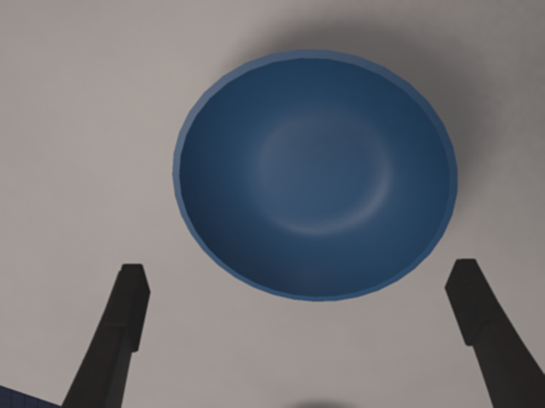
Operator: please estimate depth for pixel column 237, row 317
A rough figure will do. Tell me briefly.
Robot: 27 cm or so.
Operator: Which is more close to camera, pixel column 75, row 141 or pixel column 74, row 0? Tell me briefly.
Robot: Pretty sure it's pixel column 74, row 0.
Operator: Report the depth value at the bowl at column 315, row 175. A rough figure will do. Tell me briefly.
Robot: Somewhere near 21 cm.
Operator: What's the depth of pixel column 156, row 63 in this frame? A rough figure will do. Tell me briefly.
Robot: It's about 20 cm away.
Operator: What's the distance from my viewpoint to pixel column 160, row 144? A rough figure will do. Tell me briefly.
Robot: The depth is 22 cm.
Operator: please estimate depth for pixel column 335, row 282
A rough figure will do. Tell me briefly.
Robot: It's 22 cm away.
